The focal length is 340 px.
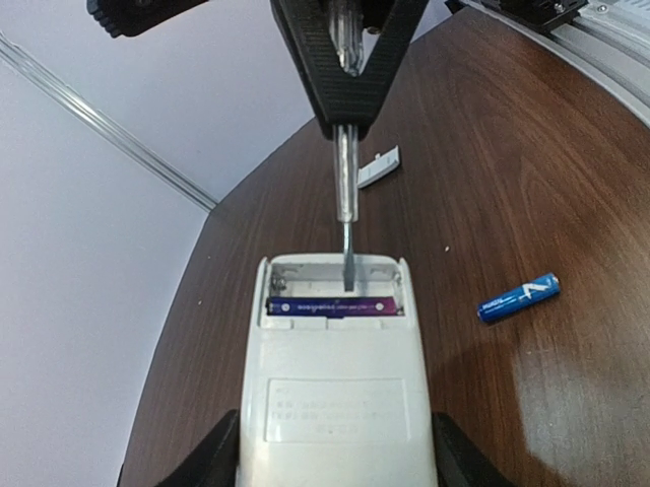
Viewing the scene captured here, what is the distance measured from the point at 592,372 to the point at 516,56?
0.292 meters

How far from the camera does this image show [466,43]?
0.343m

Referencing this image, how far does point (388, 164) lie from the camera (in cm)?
30.8

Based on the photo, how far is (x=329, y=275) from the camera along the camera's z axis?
0.408 ft

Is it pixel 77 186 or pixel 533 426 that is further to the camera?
pixel 77 186

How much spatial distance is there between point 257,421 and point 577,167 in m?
0.206

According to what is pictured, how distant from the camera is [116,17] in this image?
10.0 centimetres

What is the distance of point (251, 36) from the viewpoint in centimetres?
52.6

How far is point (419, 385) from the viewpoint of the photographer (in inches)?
3.54

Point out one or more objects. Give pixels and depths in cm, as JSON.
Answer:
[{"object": "thin screwdriver", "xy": [346, 193], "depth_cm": 10.6}, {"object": "blue battery", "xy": [520, 297], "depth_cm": 14.6}, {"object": "purple battery", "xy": [330, 304], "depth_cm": 11.3}]

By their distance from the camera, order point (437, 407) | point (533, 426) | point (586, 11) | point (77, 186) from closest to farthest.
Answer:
1. point (533, 426)
2. point (437, 407)
3. point (586, 11)
4. point (77, 186)

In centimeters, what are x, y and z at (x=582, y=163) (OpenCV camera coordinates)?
(14.6, -5.3, 16.0)

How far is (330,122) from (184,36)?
63.3cm

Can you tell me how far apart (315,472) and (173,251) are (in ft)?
2.418

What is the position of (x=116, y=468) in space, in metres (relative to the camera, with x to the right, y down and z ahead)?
(-0.366, 0.361, 0.417)

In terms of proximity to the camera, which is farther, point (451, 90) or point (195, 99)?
point (195, 99)

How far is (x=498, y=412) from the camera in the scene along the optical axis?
5.15 inches

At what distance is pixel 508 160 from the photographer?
207mm
